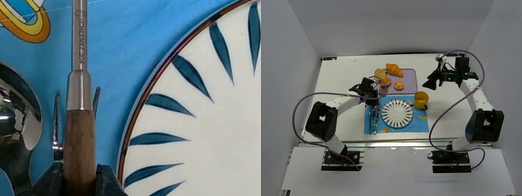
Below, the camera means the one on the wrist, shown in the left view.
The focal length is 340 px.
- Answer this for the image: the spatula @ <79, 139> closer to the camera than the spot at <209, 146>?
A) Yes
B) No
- A) Yes
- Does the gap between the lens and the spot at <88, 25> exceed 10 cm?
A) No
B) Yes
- B) Yes
